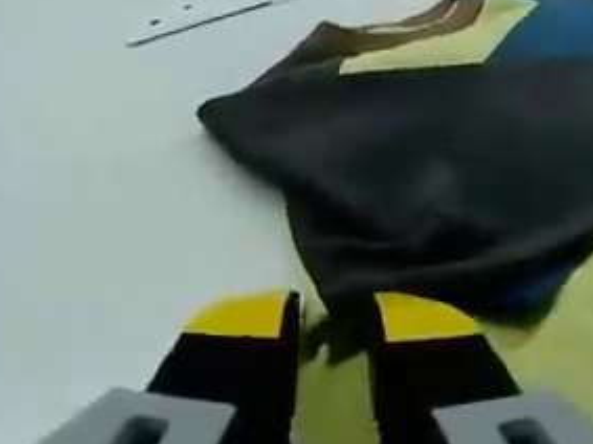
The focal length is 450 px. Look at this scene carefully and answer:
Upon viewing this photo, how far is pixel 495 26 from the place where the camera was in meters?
0.241

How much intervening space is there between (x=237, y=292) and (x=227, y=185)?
0.058m

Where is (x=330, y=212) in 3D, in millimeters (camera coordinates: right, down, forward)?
(12, -3, 164)

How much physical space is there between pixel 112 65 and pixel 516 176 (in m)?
0.286

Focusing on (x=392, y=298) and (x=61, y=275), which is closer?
(x=392, y=298)

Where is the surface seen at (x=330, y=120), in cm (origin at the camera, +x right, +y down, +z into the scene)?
(1.5, -4.6, 19.5)

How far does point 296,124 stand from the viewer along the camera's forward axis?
0.648ft

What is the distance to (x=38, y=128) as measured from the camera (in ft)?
0.842

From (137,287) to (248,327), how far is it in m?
0.084

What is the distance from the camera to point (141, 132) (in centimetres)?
23.7

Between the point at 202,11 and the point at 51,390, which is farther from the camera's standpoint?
the point at 202,11

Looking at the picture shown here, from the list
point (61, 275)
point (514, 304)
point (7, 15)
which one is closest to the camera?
point (514, 304)

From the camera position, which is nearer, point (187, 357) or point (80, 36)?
point (187, 357)

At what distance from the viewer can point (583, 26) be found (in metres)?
0.229

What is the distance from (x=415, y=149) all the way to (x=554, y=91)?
0.085m

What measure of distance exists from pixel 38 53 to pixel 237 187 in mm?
294

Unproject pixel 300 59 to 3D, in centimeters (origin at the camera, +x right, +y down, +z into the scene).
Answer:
(0.2, -9.3, 24.3)

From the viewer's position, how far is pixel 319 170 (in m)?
0.176

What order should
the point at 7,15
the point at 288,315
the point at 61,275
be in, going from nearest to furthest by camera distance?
the point at 288,315, the point at 61,275, the point at 7,15

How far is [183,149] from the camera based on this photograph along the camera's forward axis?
0.222 metres

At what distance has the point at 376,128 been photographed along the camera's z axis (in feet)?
0.609

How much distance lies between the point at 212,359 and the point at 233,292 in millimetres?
72

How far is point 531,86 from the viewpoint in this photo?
18.9 centimetres
